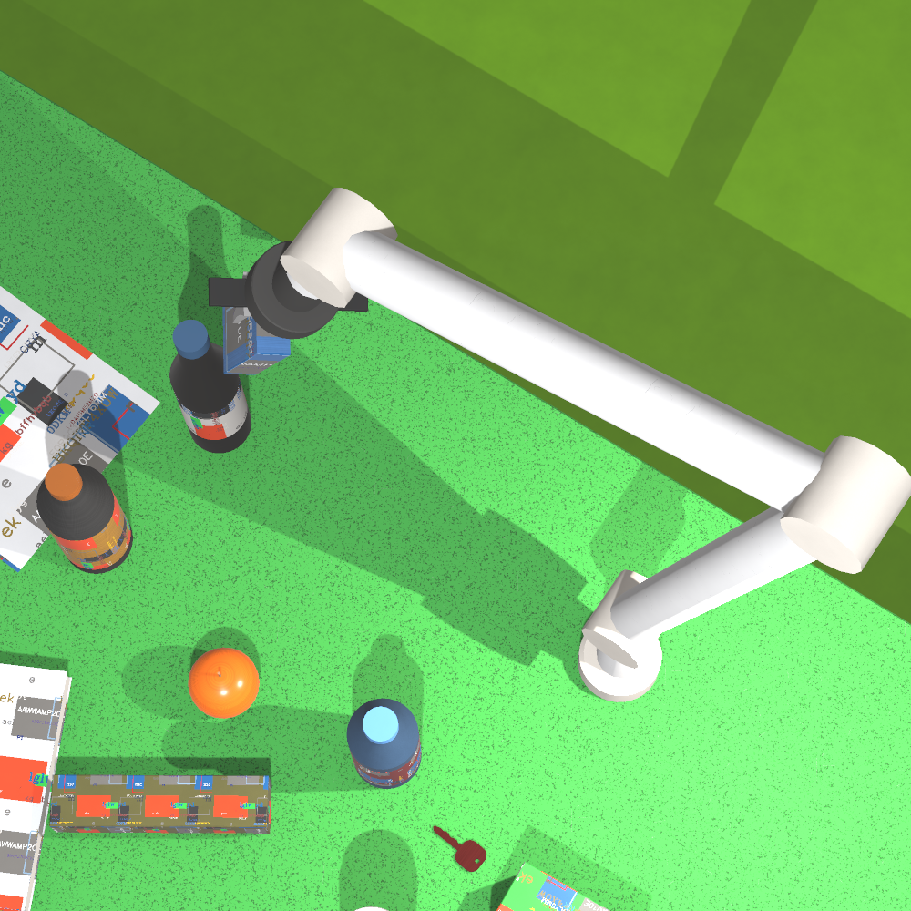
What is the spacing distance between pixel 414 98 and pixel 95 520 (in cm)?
147.2

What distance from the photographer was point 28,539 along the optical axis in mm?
2112

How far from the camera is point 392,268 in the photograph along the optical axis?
5.007ft

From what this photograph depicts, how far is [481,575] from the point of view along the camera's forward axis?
6.877ft

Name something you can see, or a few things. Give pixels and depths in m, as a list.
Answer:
- box (160, 803): 1.996 m
- key (465, 851): 2.014 m

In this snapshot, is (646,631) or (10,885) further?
(10,885)

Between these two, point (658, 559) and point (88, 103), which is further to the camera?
point (88, 103)

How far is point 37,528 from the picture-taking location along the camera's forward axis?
2115mm

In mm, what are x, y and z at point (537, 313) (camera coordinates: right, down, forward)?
(54, -93, 1482)

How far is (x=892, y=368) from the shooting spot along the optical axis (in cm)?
316.4

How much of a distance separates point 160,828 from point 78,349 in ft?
1.56

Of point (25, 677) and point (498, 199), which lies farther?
point (498, 199)

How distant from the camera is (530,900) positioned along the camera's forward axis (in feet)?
6.33

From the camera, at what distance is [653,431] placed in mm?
1417

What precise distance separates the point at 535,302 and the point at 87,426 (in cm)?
116.8

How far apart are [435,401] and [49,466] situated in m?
0.37

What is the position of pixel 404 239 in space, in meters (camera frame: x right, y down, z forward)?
(-0.074, -0.311, 3.234)

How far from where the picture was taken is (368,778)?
2.00 meters
